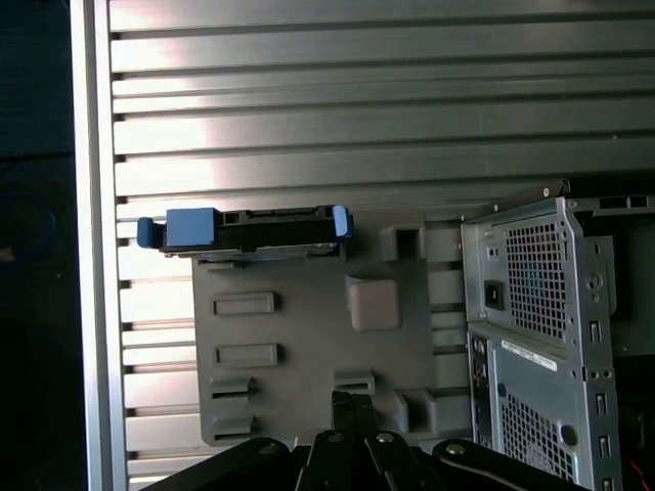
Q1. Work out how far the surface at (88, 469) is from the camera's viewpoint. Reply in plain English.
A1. The range from the camera to the surface at (88, 469) is 14.6 in.

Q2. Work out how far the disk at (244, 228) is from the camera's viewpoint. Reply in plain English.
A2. The range from the camera to the disk at (244, 228) is 9.0 in.

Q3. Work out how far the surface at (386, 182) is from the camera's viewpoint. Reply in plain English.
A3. The range from the camera to the surface at (386, 182) is 15.3 in.

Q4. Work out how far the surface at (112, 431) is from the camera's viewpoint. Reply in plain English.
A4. The range from the camera to the surface at (112, 431) is 14.7 in.

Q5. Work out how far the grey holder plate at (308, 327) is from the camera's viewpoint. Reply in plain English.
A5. The range from the camera to the grey holder plate at (308, 327) is 14.7 in.

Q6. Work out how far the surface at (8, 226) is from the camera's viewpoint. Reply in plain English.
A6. The range from the camera to the surface at (8, 226) is 46.9 in.

